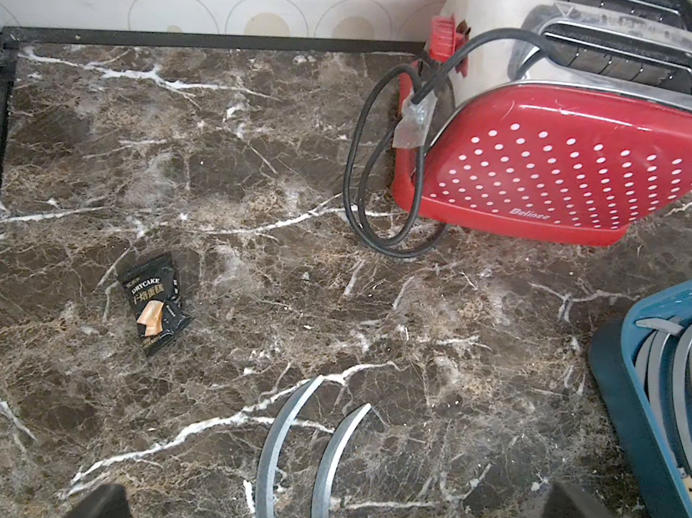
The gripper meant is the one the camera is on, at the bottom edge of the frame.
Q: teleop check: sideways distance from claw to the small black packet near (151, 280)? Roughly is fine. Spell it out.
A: Seventeen centimetres left
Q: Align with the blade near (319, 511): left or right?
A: Left
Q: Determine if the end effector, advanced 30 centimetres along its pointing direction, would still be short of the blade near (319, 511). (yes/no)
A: No
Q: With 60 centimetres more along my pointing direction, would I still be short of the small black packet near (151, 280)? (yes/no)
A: No
